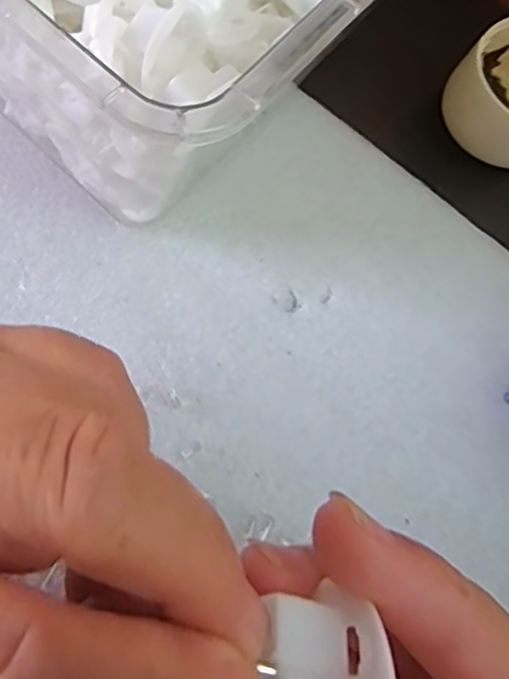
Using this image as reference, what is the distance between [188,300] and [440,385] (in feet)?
0.373

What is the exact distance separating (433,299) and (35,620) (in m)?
0.257

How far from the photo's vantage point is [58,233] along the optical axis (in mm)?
271

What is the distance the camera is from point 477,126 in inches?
12.20

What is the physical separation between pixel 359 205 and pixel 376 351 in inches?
2.71

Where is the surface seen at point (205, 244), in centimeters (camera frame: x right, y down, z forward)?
(-2.4, -4.7, 28.6)

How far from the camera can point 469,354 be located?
0.308 m

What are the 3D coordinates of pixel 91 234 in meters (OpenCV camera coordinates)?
(-0.076, -0.050, 0.274)

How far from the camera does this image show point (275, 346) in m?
0.289

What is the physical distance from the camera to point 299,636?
12.5cm

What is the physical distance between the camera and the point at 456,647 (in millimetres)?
132

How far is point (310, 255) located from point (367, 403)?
6.6 centimetres

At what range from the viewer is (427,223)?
315 millimetres

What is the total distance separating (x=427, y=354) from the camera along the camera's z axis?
305 millimetres

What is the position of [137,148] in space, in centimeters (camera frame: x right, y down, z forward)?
(-3.8, -6.3, 19.0)

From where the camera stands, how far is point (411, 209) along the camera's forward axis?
31.5 cm
